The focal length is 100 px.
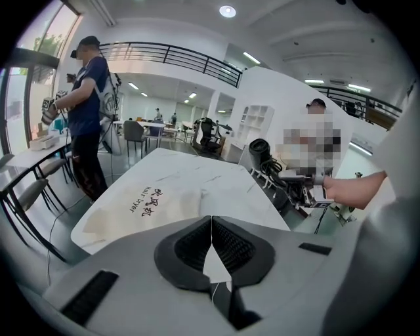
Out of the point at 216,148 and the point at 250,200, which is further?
the point at 216,148

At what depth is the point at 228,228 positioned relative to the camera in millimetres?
79

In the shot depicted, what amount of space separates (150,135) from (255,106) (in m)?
3.04

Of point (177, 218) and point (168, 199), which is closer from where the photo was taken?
point (177, 218)

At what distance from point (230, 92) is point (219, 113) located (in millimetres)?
1741

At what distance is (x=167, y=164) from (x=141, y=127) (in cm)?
168.8

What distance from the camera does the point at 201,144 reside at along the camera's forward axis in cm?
284.7

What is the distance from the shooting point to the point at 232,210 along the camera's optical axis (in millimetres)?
347

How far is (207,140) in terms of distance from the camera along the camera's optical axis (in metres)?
2.81

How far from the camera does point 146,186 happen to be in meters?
0.27

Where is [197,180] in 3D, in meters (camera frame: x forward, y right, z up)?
(0.468, -0.061, -0.063)

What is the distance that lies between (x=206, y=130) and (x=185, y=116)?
10.293ft

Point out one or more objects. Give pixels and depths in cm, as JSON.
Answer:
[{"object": "bag", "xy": [142, 201], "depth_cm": 22.3}]

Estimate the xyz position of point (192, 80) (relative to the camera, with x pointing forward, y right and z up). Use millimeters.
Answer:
(2960, -667, 3232)

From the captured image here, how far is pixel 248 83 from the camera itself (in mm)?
2979

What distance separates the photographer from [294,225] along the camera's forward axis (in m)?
1.22

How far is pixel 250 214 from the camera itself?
347 mm
